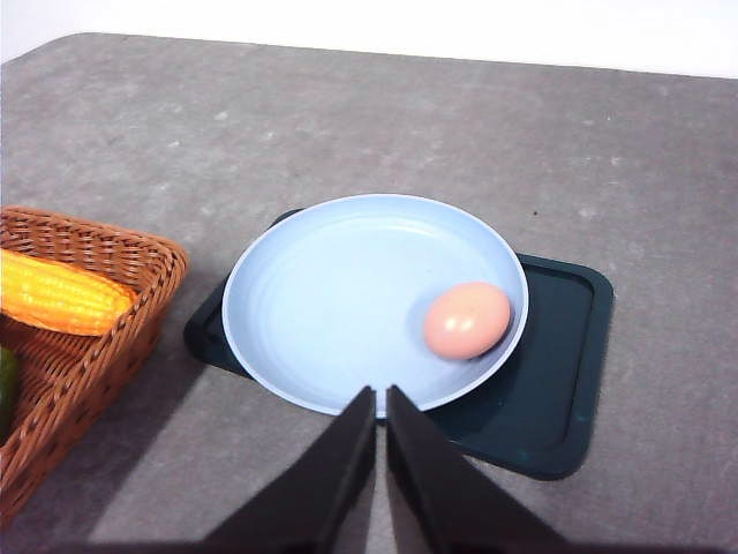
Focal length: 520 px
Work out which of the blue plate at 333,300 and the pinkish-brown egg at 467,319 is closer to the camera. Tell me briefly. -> It looks like the pinkish-brown egg is nearer.
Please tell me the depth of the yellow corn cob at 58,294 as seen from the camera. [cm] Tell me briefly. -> The depth is 33.0 cm.
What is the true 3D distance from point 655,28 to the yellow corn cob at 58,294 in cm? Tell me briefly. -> It's about 61.6 cm.
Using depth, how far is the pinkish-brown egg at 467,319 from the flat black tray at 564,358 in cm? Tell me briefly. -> Close to 7.3 cm.
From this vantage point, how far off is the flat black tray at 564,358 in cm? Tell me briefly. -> About 32.4 cm from the camera.
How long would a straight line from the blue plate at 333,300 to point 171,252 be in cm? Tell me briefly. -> 11.1 cm
